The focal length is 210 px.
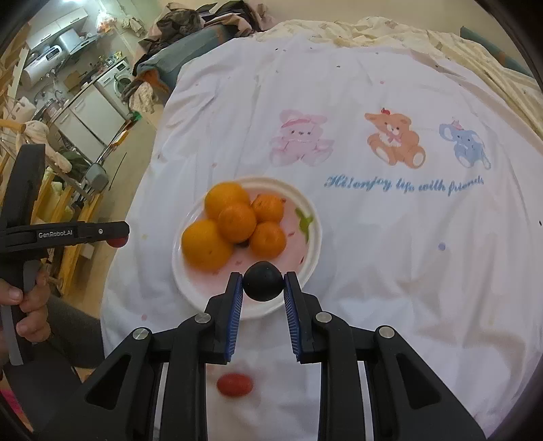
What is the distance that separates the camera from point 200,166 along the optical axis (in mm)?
348

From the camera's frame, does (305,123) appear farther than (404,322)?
Yes

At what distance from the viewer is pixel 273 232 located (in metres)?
0.237

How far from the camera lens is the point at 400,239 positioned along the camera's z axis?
0.689 ft

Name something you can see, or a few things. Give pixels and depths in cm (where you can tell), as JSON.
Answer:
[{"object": "red oval fruit", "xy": [234, 384], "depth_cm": 16.6}, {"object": "blue elephant", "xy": [464, 142]}, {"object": "small dark round fruit", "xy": [263, 280], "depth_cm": 11.6}, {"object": "plate", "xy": [314, 237], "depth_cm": 23.2}, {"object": "orange bear", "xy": [395, 141], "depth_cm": 27.1}, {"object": "pink rabbit", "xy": [299, 138], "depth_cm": 32.9}]

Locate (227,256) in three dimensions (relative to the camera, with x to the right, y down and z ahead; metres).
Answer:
(-0.043, 0.038, 0.253)

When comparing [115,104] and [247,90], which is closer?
[247,90]

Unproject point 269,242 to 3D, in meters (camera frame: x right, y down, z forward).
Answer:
(0.007, 0.019, 0.235)

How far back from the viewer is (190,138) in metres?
0.386

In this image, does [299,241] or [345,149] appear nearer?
[299,241]

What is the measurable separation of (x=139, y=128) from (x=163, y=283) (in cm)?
223.8

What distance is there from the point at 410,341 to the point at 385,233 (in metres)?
0.129

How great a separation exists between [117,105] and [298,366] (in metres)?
2.929

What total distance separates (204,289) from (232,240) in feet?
0.248

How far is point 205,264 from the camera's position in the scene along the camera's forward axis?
240 mm

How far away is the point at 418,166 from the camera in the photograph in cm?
24.2

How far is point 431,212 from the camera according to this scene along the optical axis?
0.684 feet

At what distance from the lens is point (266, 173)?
314 mm
